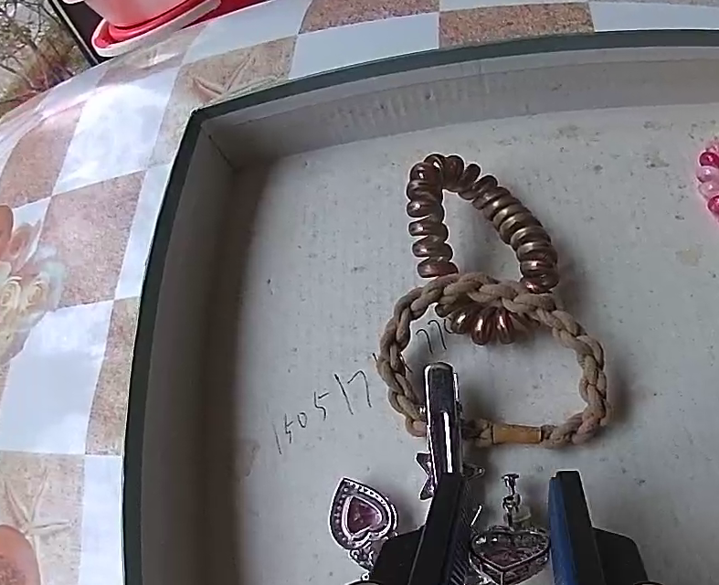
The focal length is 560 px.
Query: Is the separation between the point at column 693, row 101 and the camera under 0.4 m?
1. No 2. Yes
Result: 2.
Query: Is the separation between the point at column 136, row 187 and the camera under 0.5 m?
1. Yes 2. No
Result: 1.
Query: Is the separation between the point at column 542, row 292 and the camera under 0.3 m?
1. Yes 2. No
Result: 1.
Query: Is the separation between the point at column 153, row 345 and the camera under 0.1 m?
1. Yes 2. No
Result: 2.
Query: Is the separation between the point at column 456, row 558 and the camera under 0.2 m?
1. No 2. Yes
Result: 2.
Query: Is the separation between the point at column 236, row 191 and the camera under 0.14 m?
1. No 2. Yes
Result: 1.
